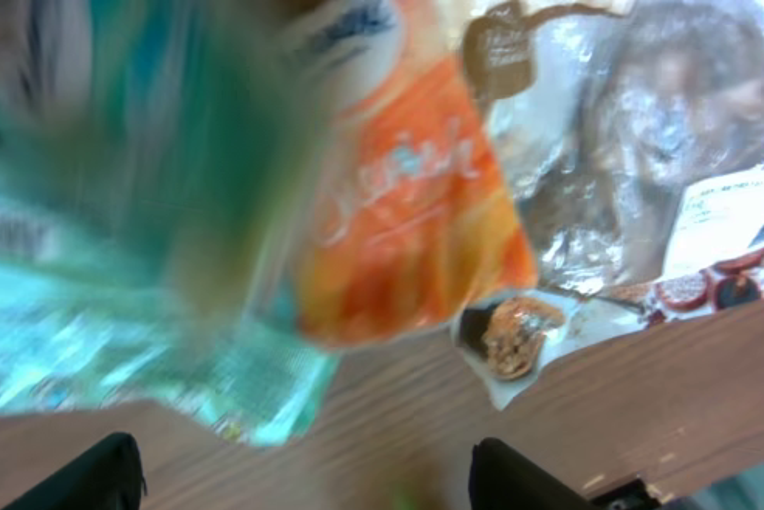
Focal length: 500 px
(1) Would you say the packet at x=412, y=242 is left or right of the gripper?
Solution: Right.
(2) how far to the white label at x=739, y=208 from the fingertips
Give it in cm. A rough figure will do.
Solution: Approximately 16 cm.
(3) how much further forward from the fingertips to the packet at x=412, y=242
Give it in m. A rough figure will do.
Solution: Approximately 0.03 m.
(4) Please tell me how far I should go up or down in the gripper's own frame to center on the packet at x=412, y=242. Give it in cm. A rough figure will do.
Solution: 3 cm up.
